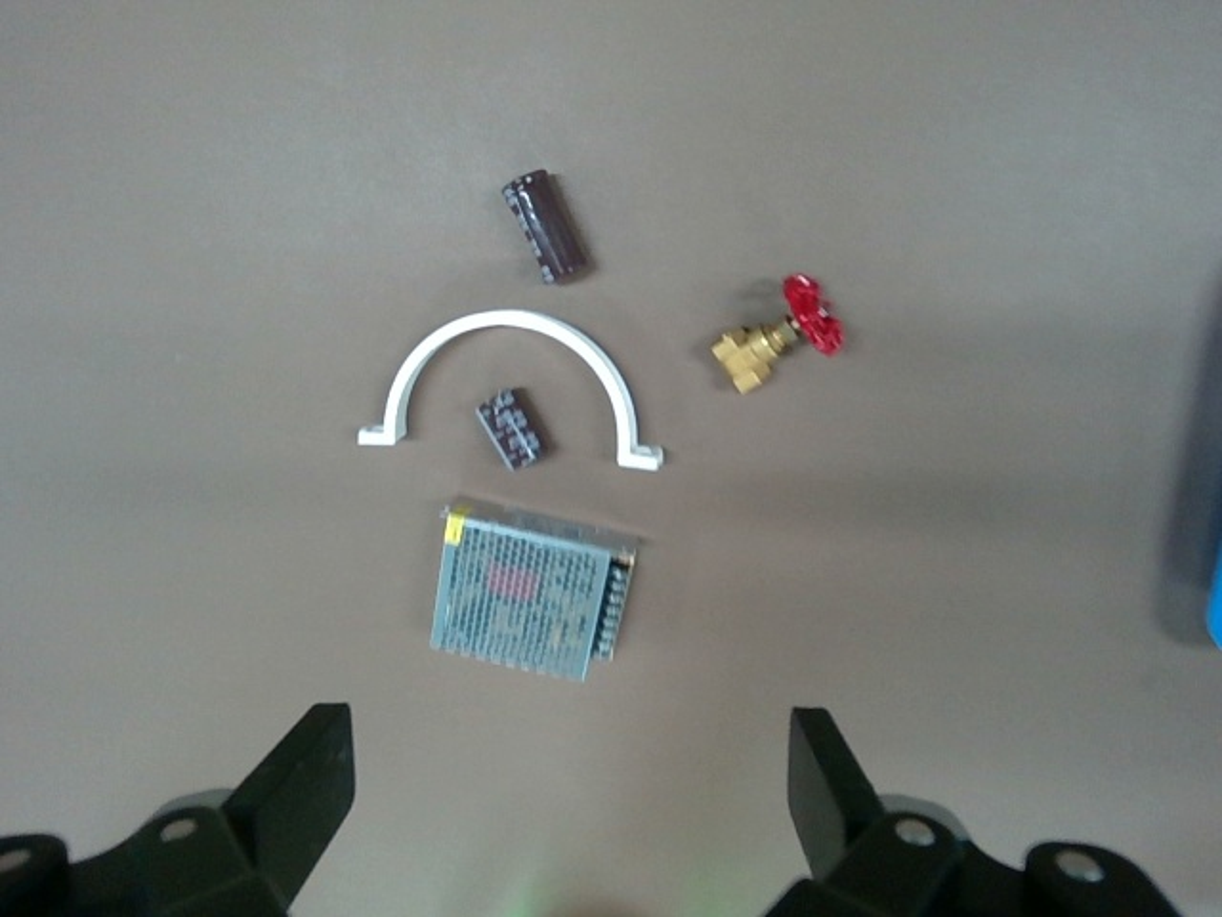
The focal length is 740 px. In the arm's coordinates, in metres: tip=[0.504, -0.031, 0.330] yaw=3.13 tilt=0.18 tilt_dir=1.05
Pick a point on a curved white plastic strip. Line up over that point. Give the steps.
Curved white plastic strip: pixel (638, 457)
Spot straight below the gripper: (647, 434)
Offset right in the image ≈ -0.004 m
Offset up in the image ≈ -0.010 m
Image right, in the arm's axes = (cos(yaw), sin(yaw)) = (cos(3.13), sin(3.13)) = (-1.000, 0.012)
Image up, in the arm's axes = (-sin(yaw), cos(yaw)) = (-0.012, -1.000)
Move = offset right * image right + offset up * image up = -0.004 * (-1.000, 0.012) + (-0.010) * (-0.012, -1.000) = (0.004, 0.010) m
Target = tip + move = (0.504, -0.031) + (0.004, 0.010) = (0.508, -0.021) m
Length of the move = sqrt(0.004^2 + 0.010^2) = 0.011 m
Lined up to begin with (within 0.02 m)? 0.011 < 0.02, so yes
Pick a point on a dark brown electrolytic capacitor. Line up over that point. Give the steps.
Dark brown electrolytic capacitor: pixel (531, 195)
Spot straight below the gripper: (647, 434)
Offset right in the image ≈ -0.064 m
Offset up in the image ≈ 0.148 m
Image right, in the arm's axes = (cos(yaw), sin(yaw)) = (cos(3.13), sin(3.13)) = (-1.000, 0.012)
Image up, in the arm's axes = (-sin(yaw), cos(yaw)) = (-0.012, -1.000)
Move = offset right * image right + offset up * image up = -0.064 * (-1.000, 0.012) + 0.148 * (-0.012, -1.000) = (0.062, -0.149) m
Target = tip + move = (0.504, -0.031) + (0.062, -0.149) = (0.566, -0.180) m
Length of the move = sqrt(0.062^2 + (-0.149)^2) = 0.161 m
Lined up to begin with (within 0.02 m)? 0.161 >= 0.02, so no
